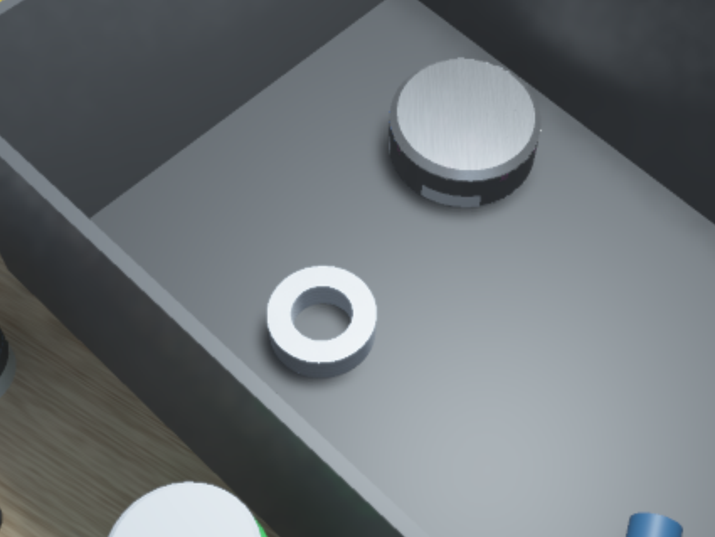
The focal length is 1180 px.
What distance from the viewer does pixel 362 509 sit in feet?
1.373

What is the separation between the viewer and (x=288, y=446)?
1.442ft

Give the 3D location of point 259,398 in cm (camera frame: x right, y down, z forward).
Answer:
(-3.4, 4.6, 42.6)

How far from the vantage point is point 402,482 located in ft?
1.917

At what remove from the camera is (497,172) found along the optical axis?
2.091 ft

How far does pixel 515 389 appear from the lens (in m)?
0.609

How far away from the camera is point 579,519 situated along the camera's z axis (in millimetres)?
574

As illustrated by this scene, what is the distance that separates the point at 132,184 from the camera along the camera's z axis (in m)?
0.669

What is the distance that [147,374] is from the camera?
0.551 metres

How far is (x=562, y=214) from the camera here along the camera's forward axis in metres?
0.662
